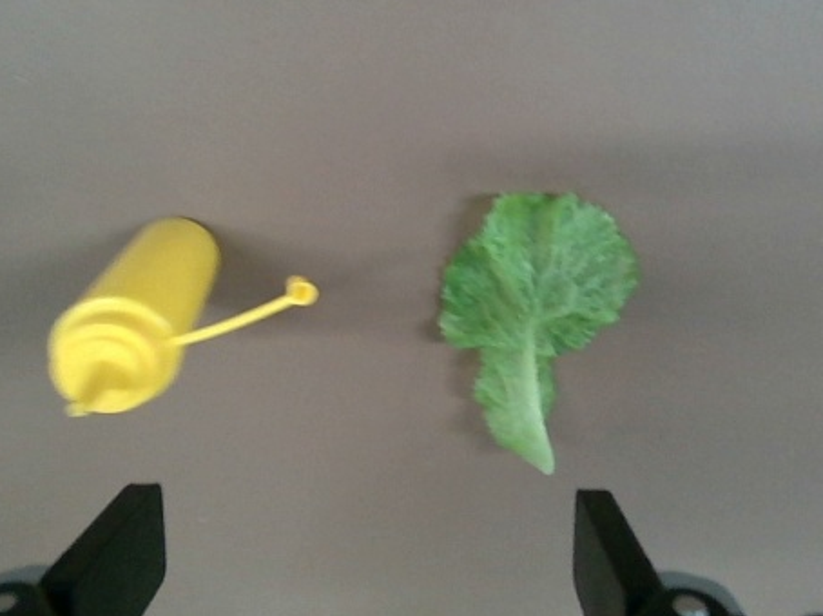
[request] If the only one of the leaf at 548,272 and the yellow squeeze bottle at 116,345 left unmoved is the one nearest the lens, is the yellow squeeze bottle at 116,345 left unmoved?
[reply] Yes
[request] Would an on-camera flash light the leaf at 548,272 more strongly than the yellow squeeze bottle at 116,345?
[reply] No
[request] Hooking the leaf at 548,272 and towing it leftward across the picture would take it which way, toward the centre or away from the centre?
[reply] Toward the centre
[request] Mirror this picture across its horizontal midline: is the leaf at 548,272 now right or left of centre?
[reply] Right
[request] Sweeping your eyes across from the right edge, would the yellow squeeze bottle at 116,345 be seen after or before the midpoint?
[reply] After
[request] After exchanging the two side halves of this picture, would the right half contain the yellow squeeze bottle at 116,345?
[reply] Yes
